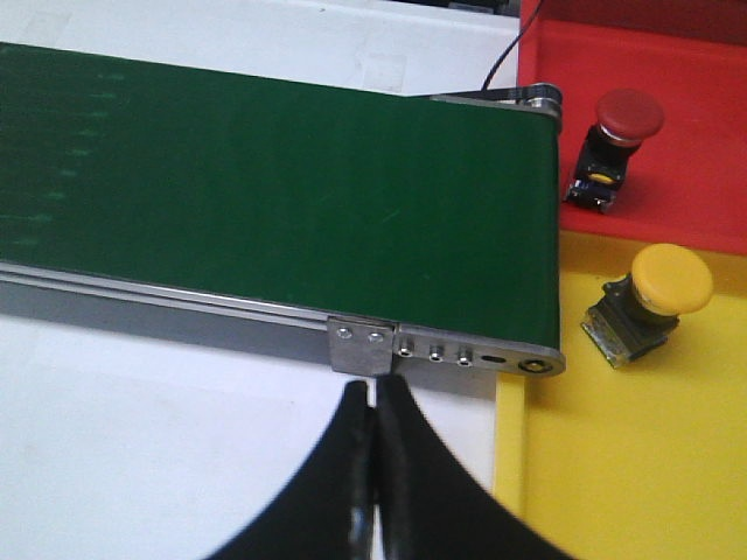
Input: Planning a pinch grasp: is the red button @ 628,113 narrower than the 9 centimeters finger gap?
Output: yes
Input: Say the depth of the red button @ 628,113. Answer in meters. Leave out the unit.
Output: 0.334
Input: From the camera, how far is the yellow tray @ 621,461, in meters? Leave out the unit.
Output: 0.309
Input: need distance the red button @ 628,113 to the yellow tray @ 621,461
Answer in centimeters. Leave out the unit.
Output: 19.4
